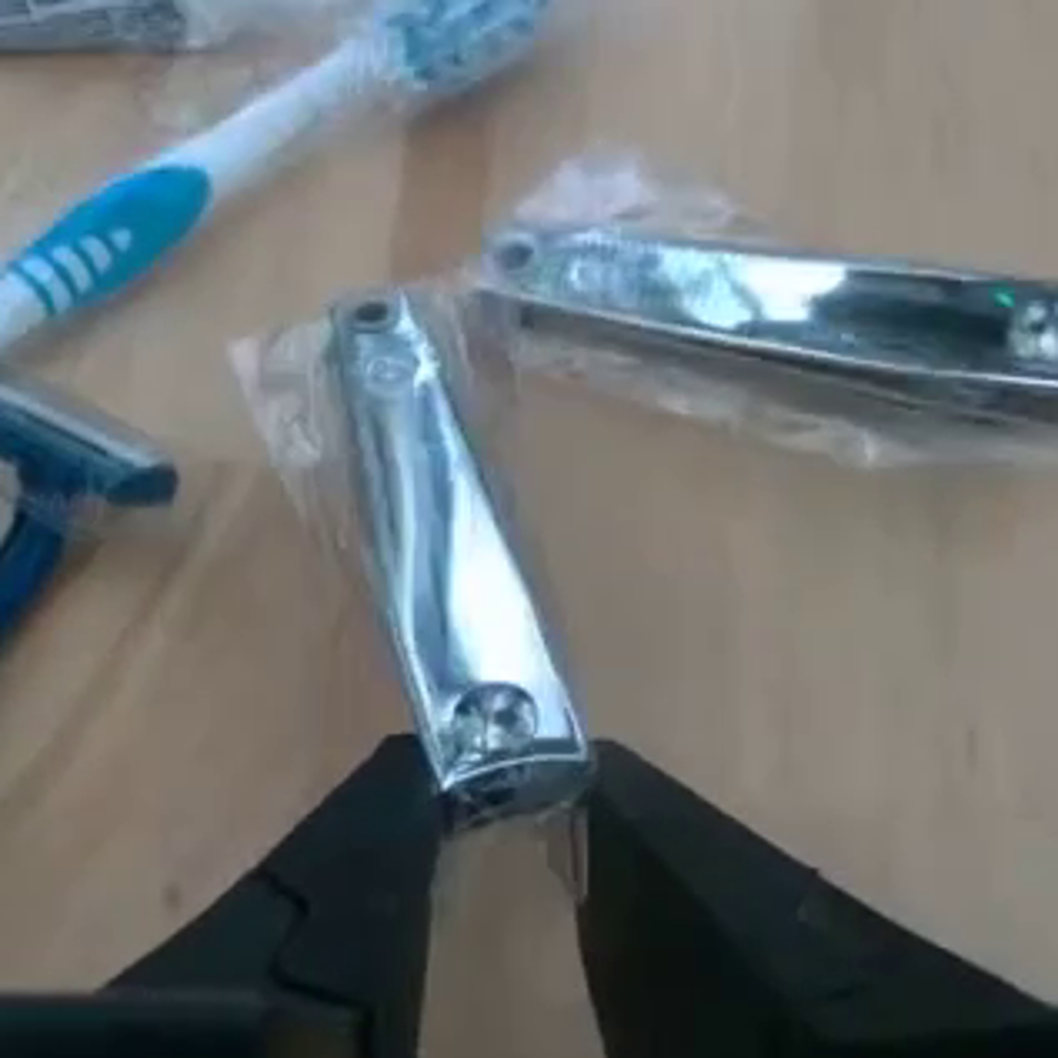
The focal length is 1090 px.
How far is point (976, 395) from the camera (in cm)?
12.7
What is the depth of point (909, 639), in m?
0.125
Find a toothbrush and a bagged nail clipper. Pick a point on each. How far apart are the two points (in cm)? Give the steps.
Toothbrush: at (88, 241), depth ≈ 16.4 cm
Bagged nail clipper: at (882, 365), depth ≈ 13.2 cm
Difference in the image plane ≈ 11.0 cm
Depth difference = 16.4 - 13.2 = 3.2 cm
Distance = √(difference in the image plane² + depth difference²) = √(11.0² + 3.2²) = 11.5 cm
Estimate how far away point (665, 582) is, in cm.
13.3
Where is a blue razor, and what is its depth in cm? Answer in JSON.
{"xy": [81, 458], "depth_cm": 14.0}
